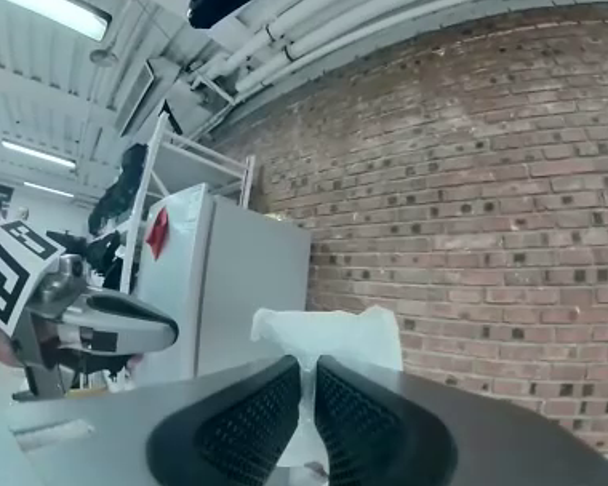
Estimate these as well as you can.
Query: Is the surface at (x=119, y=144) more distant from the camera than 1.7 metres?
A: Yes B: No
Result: A
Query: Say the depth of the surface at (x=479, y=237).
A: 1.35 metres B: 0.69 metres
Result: B
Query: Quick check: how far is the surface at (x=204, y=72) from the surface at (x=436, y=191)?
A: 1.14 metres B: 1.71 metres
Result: B
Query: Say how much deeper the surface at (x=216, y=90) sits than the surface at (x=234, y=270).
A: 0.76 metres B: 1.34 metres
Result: A
